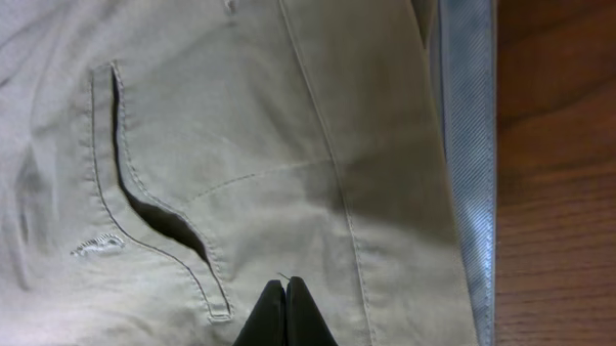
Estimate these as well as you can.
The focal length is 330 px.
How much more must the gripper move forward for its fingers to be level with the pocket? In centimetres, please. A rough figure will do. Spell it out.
six centimetres
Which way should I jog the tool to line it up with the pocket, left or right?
left
